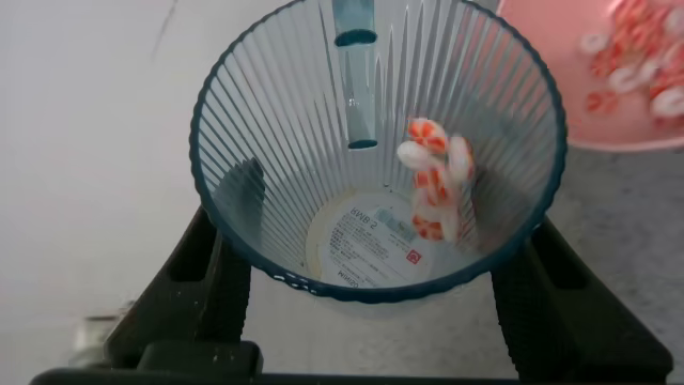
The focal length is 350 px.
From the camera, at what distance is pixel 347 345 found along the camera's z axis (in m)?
0.385

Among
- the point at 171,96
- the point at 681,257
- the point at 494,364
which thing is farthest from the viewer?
the point at 171,96

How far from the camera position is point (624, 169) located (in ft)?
0.722

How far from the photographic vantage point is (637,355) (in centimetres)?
6.2

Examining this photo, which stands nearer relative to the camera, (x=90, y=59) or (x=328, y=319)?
(x=90, y=59)

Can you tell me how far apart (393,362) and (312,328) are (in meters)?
0.132

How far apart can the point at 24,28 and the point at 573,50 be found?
430mm

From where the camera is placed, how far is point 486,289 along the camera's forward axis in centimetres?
27.8

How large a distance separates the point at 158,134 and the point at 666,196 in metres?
0.445

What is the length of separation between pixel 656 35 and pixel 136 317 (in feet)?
0.969

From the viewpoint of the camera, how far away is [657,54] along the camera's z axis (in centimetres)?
20.5

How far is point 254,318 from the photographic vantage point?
1.786ft

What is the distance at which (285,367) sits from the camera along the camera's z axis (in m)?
0.465

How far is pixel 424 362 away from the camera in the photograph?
1.020 ft

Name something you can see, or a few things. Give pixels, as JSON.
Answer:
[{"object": "cup", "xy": [376, 150]}]

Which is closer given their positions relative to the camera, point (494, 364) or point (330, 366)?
point (494, 364)

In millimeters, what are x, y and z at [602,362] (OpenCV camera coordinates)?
(49, 31, 62)

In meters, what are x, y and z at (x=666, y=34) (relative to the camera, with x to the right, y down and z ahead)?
(0.196, -0.093, 0.203)
